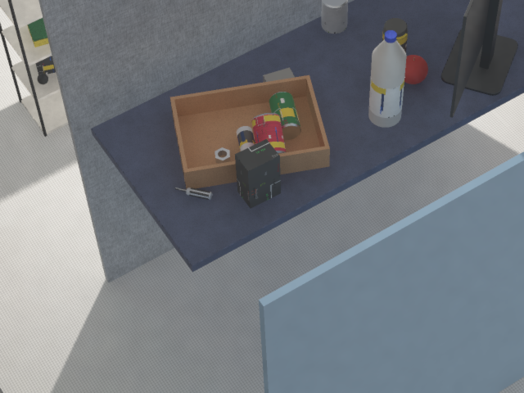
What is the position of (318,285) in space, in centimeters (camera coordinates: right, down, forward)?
(12.5, 19.5, 275.9)

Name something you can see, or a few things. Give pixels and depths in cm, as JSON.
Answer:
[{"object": "bottle", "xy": [387, 82], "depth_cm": 322.9}, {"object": "nut", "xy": [222, 152], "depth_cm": 332.2}]

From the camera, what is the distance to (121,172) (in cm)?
332.7

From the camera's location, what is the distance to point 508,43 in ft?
11.58

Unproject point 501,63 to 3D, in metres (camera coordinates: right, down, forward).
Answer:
(0.663, -0.369, 3.485)

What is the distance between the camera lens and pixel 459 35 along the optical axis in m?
3.55

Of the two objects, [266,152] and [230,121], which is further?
[230,121]

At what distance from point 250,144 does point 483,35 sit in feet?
2.29

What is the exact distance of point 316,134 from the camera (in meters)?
3.36

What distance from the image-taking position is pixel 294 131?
332.5cm

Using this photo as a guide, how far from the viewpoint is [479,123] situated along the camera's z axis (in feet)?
15.08

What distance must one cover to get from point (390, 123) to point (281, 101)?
29.9cm

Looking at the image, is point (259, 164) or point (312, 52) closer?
point (259, 164)

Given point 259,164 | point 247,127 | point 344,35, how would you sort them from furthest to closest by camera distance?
point 344,35 → point 247,127 → point 259,164

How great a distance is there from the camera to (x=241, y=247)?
14.107ft

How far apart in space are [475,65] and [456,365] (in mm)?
849

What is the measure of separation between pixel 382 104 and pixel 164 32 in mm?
663

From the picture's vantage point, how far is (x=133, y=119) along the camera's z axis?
341.9 centimetres
